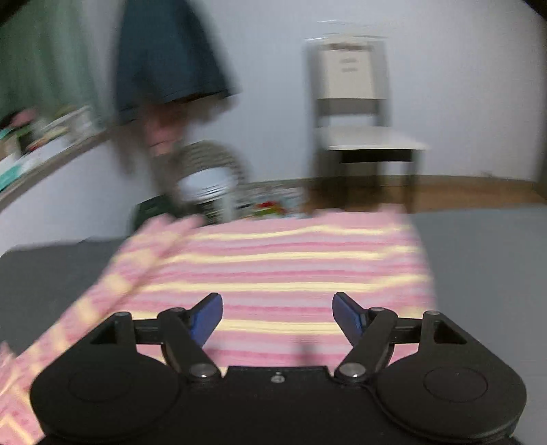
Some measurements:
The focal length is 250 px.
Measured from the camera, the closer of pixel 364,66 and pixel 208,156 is pixel 364,66.
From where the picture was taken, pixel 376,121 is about 1.23 m away.
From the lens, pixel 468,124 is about 1.20 m away.
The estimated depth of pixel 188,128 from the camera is 1.29 m.
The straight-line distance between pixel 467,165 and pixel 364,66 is 1.00 m.
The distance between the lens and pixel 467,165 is 1.36 m.
